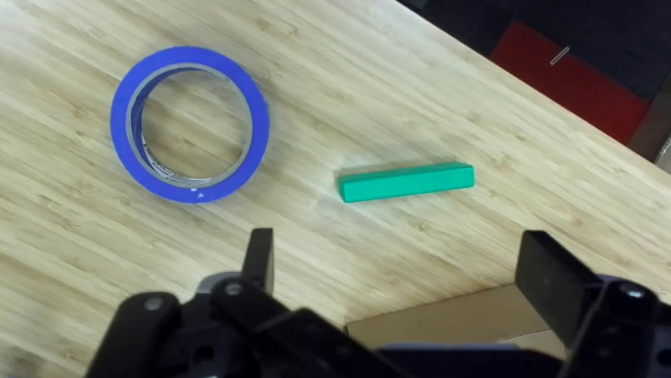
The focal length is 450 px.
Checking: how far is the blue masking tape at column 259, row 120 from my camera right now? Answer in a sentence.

The camera is separated from the blue masking tape at column 259, row 120 by 29.5 cm.

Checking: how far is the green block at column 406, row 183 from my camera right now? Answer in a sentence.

The camera is separated from the green block at column 406, row 183 by 30.8 cm.

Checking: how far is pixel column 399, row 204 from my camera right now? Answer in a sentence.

The camera is separated from pixel column 399, row 204 by 34.2 cm.

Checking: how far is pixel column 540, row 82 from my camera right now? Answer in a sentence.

The camera is separated from pixel column 540, row 82 by 120.1 cm.

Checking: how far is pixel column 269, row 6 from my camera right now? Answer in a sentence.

The camera is separated from pixel column 269, row 6 by 30.3 cm.

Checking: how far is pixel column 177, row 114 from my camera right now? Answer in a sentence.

The camera is separated from pixel column 177, row 114 by 31.0 cm.

